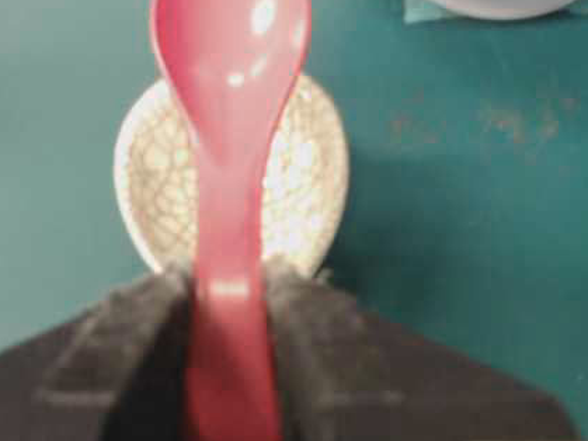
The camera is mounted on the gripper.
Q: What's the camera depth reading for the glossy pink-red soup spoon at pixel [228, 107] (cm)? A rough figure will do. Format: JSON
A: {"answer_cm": 17}
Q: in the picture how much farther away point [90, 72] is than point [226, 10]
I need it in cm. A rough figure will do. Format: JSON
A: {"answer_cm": 15}
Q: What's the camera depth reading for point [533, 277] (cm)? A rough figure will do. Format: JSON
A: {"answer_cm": 26}
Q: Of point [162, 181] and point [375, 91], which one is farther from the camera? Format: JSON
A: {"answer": "point [375, 91]"}
